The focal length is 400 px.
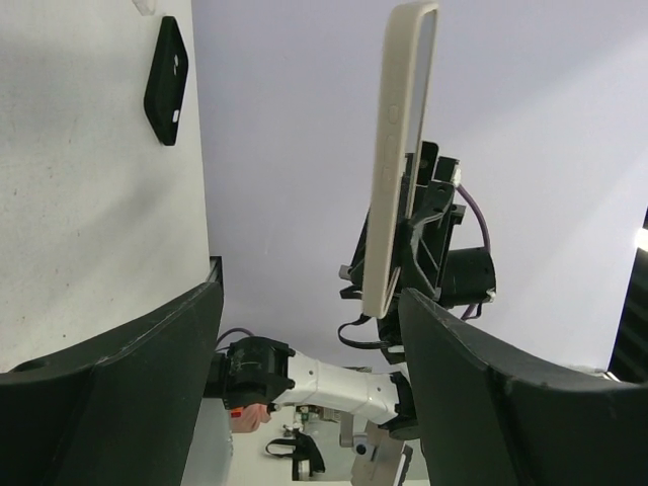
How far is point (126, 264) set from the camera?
1.266ft

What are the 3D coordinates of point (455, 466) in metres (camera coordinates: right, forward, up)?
(0.029, 0.087, -0.048)

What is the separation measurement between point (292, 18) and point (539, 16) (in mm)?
427

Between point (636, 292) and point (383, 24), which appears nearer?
point (383, 24)

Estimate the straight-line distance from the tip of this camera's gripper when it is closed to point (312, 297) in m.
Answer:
0.71

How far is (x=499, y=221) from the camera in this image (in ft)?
2.69

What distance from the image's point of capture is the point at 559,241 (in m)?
0.85

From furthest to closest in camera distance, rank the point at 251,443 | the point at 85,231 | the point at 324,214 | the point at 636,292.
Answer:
the point at 251,443
the point at 636,292
the point at 324,214
the point at 85,231

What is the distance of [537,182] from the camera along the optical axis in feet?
2.61

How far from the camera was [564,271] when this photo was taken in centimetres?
87.7

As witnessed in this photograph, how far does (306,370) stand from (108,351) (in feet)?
1.57

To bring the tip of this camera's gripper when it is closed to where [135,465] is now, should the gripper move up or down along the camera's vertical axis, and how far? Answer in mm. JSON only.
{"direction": "down", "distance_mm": 30}

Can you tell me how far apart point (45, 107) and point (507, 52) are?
72.2 centimetres

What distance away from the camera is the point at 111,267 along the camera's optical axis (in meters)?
0.36

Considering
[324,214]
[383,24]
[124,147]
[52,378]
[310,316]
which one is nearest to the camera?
[52,378]

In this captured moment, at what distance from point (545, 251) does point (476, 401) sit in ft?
2.96

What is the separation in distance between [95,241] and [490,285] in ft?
1.16

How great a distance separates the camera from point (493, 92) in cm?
72.4

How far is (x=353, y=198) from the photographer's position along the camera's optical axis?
2.542 ft

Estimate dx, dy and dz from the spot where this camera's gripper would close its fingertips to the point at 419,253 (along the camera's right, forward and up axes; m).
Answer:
(0.075, 0.137, 0.013)

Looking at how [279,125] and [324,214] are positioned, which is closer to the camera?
[279,125]

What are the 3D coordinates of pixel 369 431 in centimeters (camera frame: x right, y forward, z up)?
(11.5, 96.8, -45.0)

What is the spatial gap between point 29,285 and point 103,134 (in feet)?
0.49

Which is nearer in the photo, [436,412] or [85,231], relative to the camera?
[436,412]

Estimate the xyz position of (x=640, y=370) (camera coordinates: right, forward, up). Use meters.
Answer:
(1.668, 2.061, -0.641)

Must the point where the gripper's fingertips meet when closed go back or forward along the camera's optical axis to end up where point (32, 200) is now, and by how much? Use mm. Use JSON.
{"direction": "forward", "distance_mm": 99}

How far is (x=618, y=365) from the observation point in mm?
2199
